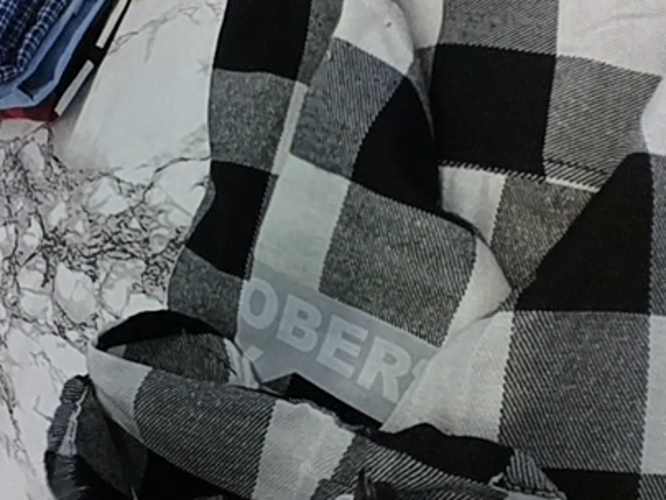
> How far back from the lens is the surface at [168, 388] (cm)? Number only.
15.6
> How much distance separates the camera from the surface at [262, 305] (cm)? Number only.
17.1
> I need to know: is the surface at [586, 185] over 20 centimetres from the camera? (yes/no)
No.
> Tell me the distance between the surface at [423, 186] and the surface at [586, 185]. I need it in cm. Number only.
5.0
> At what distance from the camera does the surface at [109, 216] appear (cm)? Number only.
25.0
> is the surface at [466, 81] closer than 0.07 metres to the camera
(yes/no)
No.
